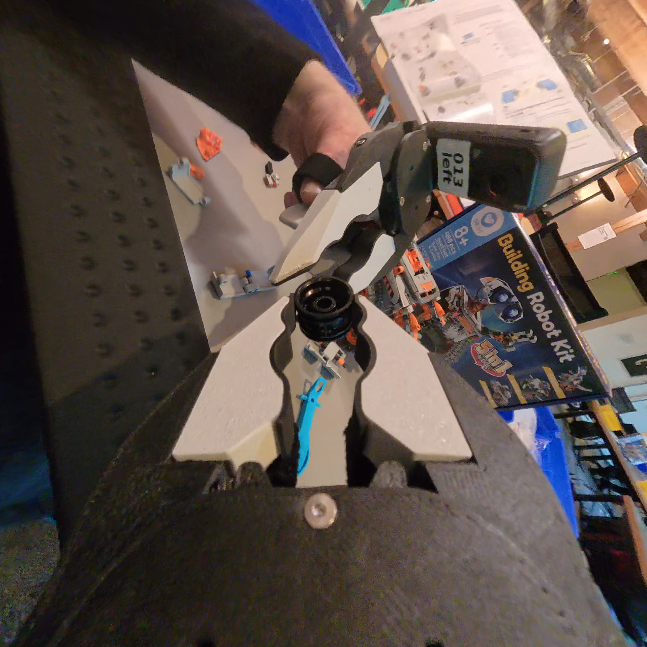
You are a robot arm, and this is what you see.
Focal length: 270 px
Calculate the distance from the spot at pixel x=493, y=159 to the printed kit box at pixel x=507, y=315. (Unit: cm) Answer in JSON.
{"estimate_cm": 31.6}
Checking: how far is the small black wheel at pixel x=322, y=310 from my camera right now in cm? Answer in JSON.
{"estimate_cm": 13.6}
Estimate depth: the spot at pixel x=250, y=210. (Unit: cm) Answer in JSON.
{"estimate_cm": 35.2}
Quick one: the spot at pixel x=32, y=401 or the printed kit box at pixel x=507, y=315, which is farther out from the camera? Answer in JSON.
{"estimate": "printed kit box at pixel x=507, y=315"}
What depth would a depth sensor at the camera report for the spot at pixel x=493, y=159 in cm? Answer in JSON.
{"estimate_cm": 16.8}
How far is the spot at pixel x=317, y=462 from where the picture was taken in cm? Answer in JSON.
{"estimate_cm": 28.0}
Find which of the spot at pixel x=605, y=2 and the spot at pixel x=490, y=51 lies farther from the camera. Answer in JSON.
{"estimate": "spot at pixel x=605, y=2"}
Tell me the distance from the camera to the spot at pixel x=279, y=151. (Unit: cm) Answer in JSON.
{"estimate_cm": 26.3}
